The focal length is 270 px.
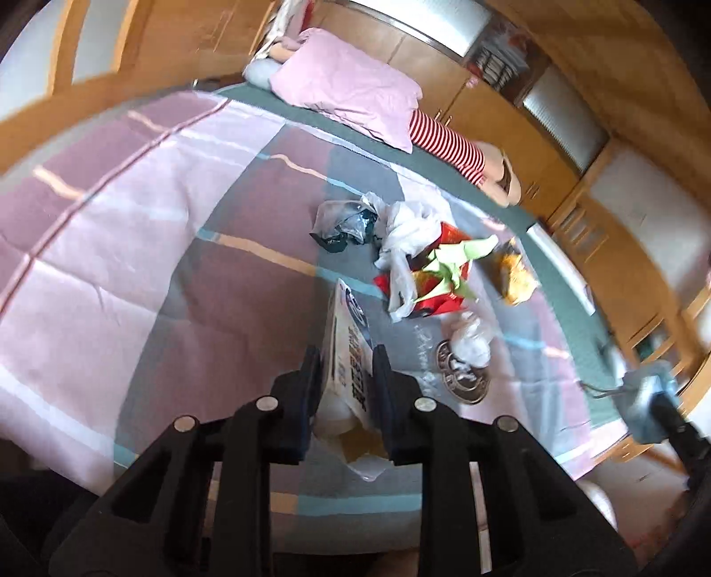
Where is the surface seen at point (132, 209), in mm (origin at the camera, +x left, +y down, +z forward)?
(212, -76, 204)

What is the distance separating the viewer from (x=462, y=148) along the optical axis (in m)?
0.95

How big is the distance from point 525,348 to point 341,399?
0.40m

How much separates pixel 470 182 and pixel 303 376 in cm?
111.9

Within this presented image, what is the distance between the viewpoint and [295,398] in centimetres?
7.9

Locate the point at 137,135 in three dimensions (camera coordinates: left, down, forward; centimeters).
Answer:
(31.0, -22.5, 27.1)

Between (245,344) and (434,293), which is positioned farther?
(434,293)

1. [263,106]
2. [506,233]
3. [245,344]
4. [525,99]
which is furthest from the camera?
[525,99]

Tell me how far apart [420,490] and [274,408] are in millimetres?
173

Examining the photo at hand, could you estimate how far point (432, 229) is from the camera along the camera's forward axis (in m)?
0.29

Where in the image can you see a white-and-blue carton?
(349, 351)

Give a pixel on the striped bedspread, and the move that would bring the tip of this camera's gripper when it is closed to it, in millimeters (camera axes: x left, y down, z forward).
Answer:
(133, 266), offset (172, -50, 43)

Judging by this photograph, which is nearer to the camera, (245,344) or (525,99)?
(245,344)

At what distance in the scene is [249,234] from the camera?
0.26m

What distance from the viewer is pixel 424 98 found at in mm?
1092

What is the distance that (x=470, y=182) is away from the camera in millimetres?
970

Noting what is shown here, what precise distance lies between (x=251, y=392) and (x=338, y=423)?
0.10 m

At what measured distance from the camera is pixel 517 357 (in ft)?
1.08

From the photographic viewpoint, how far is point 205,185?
27.3 cm
